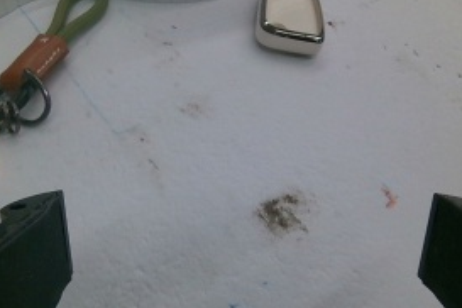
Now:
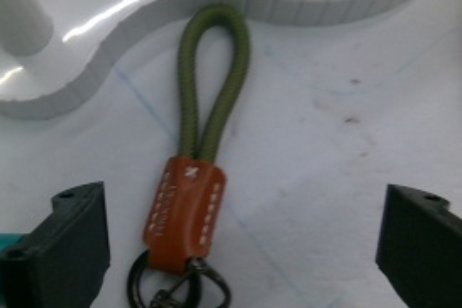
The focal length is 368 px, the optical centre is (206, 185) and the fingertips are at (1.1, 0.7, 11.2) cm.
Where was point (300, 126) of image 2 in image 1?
[132, 43]
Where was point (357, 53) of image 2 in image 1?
[178, 16]
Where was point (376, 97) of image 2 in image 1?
[186, 35]
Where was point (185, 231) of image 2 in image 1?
[28, 61]
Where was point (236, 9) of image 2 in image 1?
out of view
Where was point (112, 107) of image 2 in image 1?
[11, 24]
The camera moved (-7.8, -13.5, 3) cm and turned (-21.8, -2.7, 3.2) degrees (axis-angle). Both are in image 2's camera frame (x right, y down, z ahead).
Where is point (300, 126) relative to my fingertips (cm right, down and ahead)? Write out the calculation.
Match in image 1: (132, 43)
Lens distortion: small
Corrected for the turn = (132, 43) rotated by (21.8, 2.7, -3.2) degrees = (118, -148)
Disparity in y = -148 - 126 = -274 px
Pixels from centre = -148 - 185 = -333 px
Depth = (focal length * move down - pixels from centre * move ahead) / disparity = (368 * (-13.5) - (-333) * 3) / (-274) = (-4968 - (-999)) / (-274) = -3969 / (-274) = 14.5 cm
Right of the camera = (x - centre x) * depth / focal length = (300 - 206) * 14.5 / 368 = 3.7 cm
Down from the camera = (y - centre y) * depth / focal length = (126 - 185) * 14.5 / 368 = -2.3 cm
From the fingertips = (right, down, depth) - fingertips = (3.7, -2.3, 14.5) - (1.1, 0.7, 11.2) = (2.6, -3.0, 3.3) cm
Would closing now pinch that exact spot? no
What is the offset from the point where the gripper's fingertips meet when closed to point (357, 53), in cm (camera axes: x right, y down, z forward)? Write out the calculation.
Match in image 1: (178, 16)
Lens distortion: small
Corrected for the turn = (178, 16) rotated by (21.8, 2.7, -3.2) degrees = (172, -199)
Disparity in y = -199 - 53 = -252 px
Pixels from centre = -199 - 185 = -384 px
Depth = (focal length * move down - pixels from centre * move ahead) / disparity = (368 * (-13.5) - (-384) * 3) / (-252) = (-4968 - (-1152)) / (-252) = -3816 / (-252) = 15.1 cm
Right of the camera = (x - centre x) * depth / focal length = (357 - 206) * 15.1 / 368 = 6.2 cm
Down from the camera = (y - centre y) * depth / focal length = (53 - 185) * 15.1 / 368 = -5.4 cm
From the fingertips = (right, down, depth) - fingertips = (6.2, -5.4, 15.1) - (1.1, 0.7, 11.2) = (5.1, -6.1, 3.9) cm
Would closing now pinch that exact spot? no
